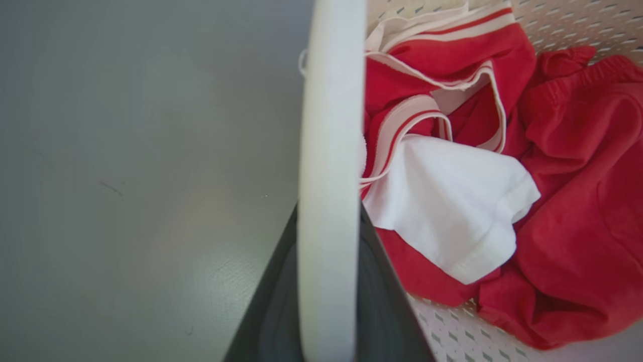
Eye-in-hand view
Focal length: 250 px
Give me the range from the camera to pixel (467, 322). Measure in centimetres. Reply in plain English.
14.4 centimeters.
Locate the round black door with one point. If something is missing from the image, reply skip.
skip
Where in the image can you see the laundry basket? If something is missing from the image, reply skip.
(452, 337)
